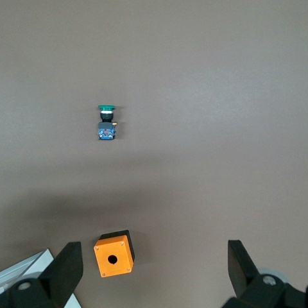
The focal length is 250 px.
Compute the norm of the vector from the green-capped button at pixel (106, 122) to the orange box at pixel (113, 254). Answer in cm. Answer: 30.3 cm
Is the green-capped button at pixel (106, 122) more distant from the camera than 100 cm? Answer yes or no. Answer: No
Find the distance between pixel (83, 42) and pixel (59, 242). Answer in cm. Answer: 49.5 cm
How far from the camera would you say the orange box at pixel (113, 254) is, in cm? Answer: 57.3 cm
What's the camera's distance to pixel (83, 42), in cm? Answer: 58.3 cm
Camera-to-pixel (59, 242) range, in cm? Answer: 64.9 cm
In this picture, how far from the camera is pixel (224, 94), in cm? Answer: 57.1 cm
